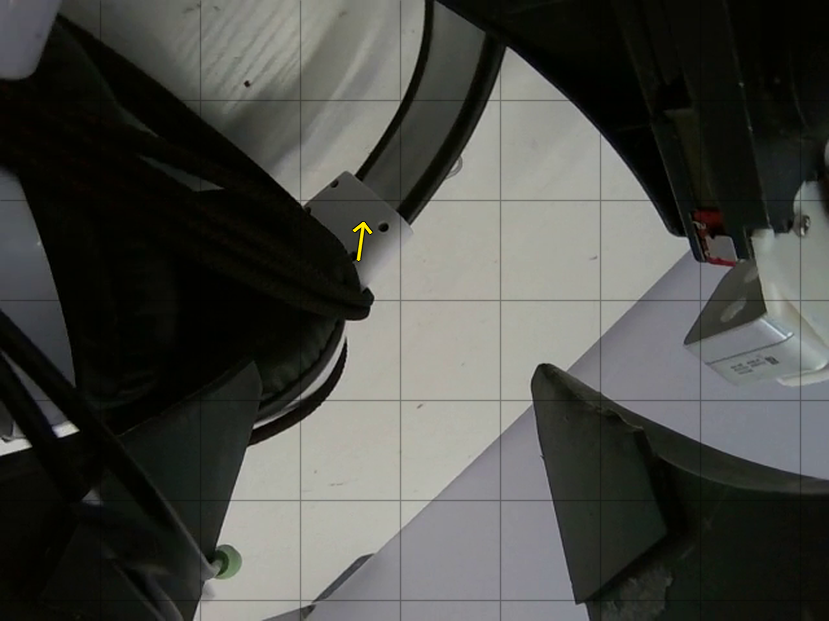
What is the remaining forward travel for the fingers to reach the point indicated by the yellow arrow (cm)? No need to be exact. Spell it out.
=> Seven centimetres
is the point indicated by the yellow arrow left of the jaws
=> Yes
